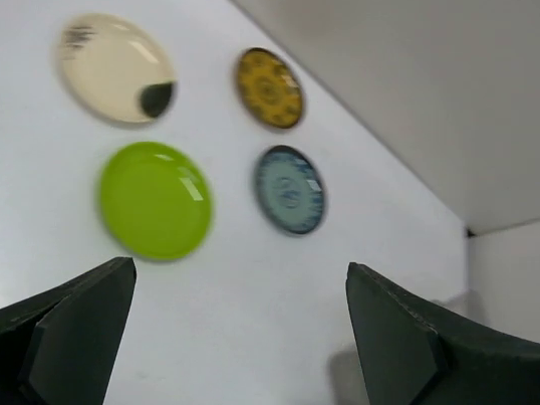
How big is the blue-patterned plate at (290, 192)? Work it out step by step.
True span: about 14.8 cm
Opposite edges: (269, 150), (310, 232)
Apparent span = sqrt((310 - 269)^2 + (232 - 150)^2) = 92 px
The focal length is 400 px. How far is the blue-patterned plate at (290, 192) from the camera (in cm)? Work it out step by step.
Distance from the camera = focal length * true span / apparent span = 400 * 14.8 / 92 = 64.3 cm
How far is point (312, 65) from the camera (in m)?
0.77
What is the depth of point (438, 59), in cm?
68.4
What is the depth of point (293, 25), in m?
0.70
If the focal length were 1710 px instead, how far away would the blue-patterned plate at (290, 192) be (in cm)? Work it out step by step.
Distance from the camera = focal length * true span / apparent span = 1710 * 14.8 / 92 = 275.1 cm
